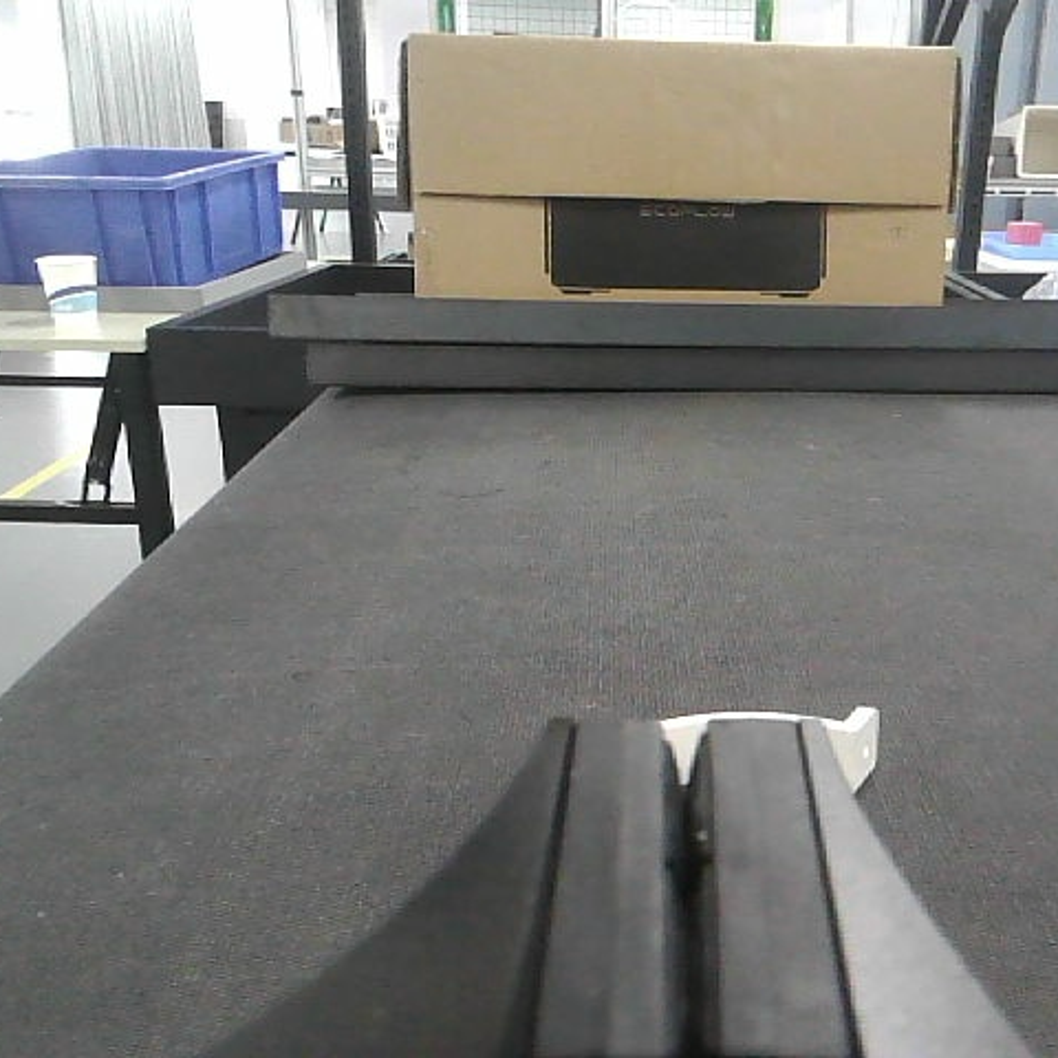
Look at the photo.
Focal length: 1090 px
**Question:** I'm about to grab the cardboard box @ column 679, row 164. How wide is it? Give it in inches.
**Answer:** 8.1 inches.

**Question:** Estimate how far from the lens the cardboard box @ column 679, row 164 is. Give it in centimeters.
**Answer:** 90.2 centimeters.

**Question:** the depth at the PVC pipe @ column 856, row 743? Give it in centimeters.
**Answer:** 39.7 centimeters.

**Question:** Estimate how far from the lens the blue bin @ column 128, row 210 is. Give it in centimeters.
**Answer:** 138.8 centimeters.

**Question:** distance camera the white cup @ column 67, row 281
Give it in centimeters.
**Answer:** 132.2 centimeters.

